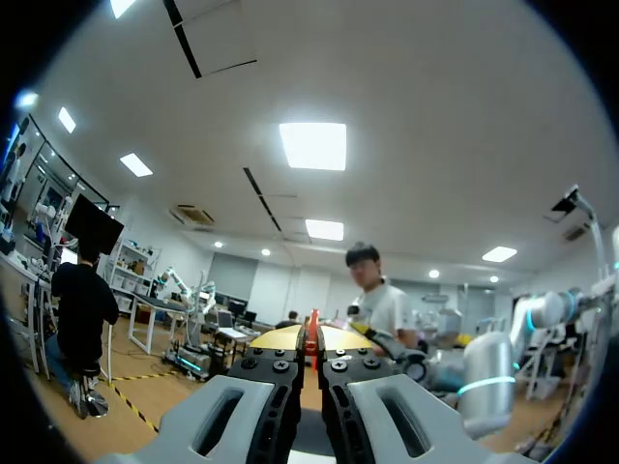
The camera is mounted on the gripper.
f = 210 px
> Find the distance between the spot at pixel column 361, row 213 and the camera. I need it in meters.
2.803 m
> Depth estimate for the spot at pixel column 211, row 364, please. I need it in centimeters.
201.1 cm
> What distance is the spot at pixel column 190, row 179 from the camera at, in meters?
2.562 m
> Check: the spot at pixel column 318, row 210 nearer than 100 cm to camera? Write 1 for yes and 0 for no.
0
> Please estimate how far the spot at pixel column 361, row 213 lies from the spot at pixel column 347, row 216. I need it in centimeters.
22.5 cm
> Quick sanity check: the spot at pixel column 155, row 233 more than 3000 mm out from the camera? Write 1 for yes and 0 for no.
1
